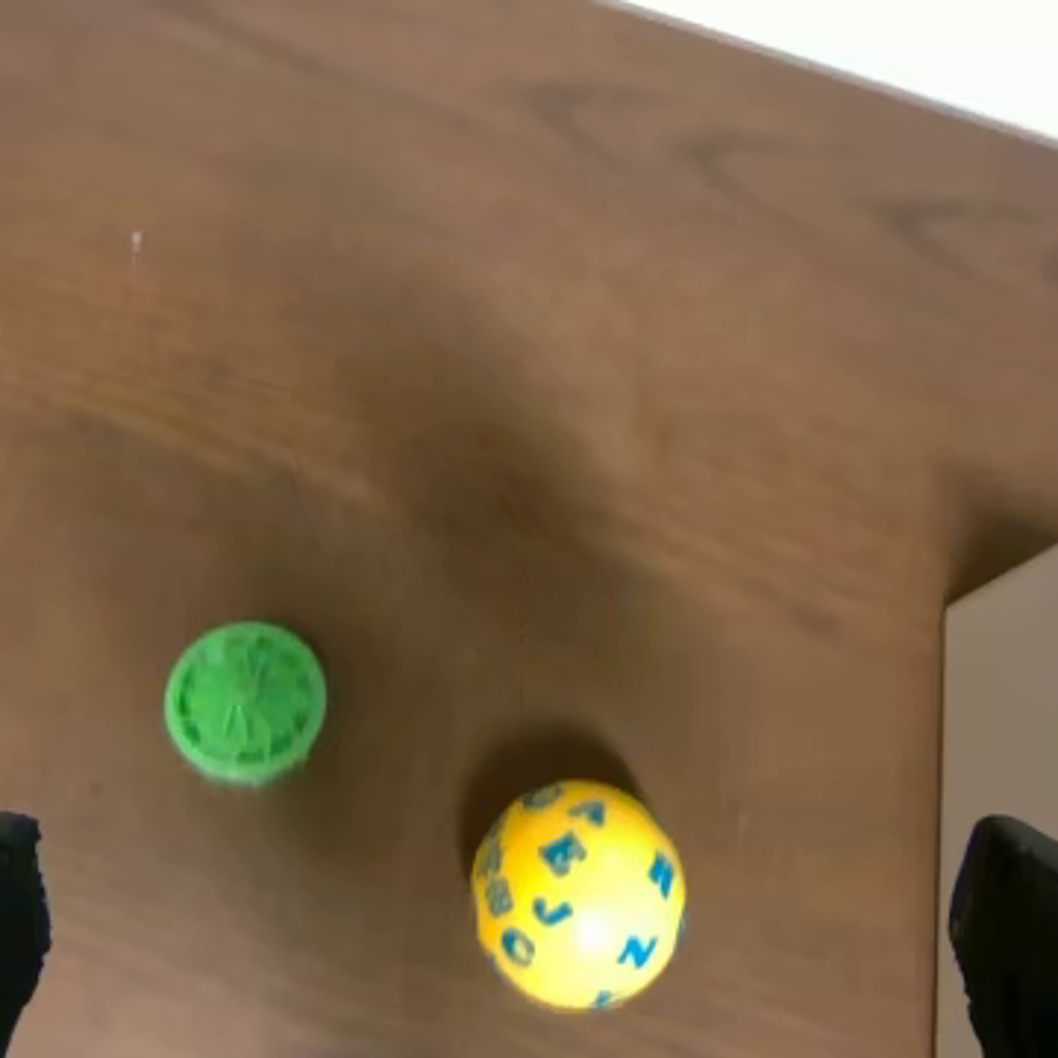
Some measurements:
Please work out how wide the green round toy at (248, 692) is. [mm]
51
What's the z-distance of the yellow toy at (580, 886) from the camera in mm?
269
